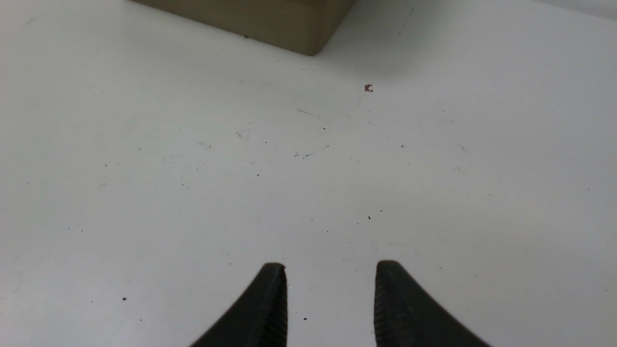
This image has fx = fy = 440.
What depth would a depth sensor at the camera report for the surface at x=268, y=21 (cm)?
about 39.3 cm

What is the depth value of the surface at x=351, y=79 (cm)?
about 41.0 cm

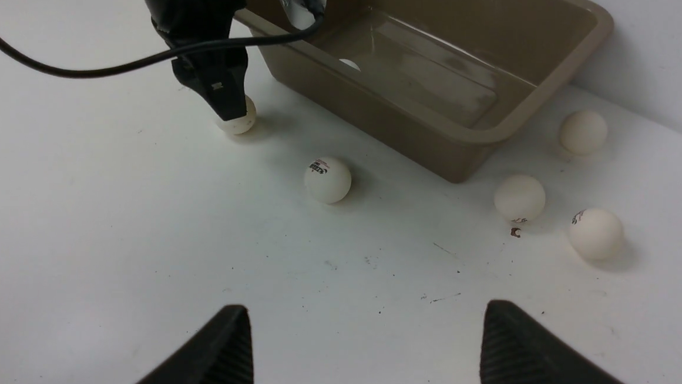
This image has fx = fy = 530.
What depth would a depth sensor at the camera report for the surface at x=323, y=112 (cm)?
about 53.5 cm

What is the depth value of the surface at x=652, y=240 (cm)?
about 43.6 cm

